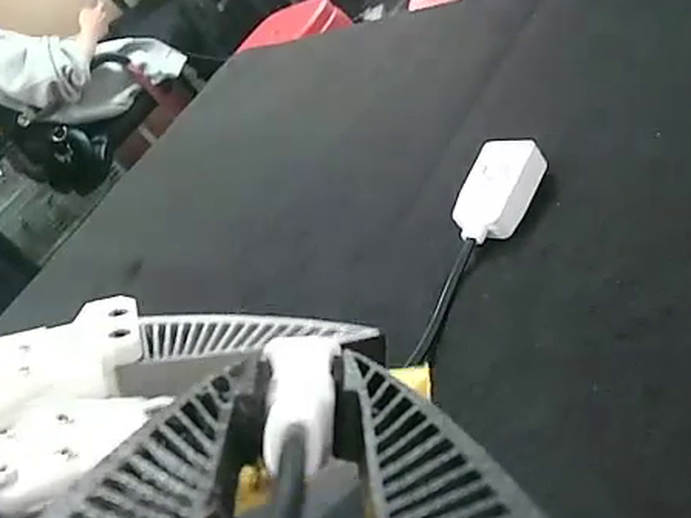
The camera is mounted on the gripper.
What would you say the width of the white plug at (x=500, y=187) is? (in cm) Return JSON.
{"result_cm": 3.5}
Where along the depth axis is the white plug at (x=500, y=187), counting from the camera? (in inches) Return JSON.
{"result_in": 13.2}
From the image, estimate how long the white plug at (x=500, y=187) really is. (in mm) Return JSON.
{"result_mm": 56}
